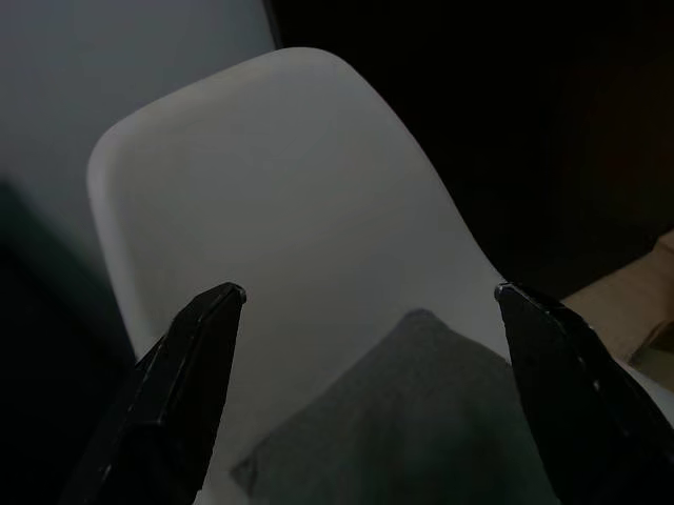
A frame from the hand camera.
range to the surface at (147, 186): 33 cm
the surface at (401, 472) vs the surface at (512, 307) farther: The surface at (401, 472)
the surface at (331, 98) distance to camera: 40 cm
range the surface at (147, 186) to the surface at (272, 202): 11 cm
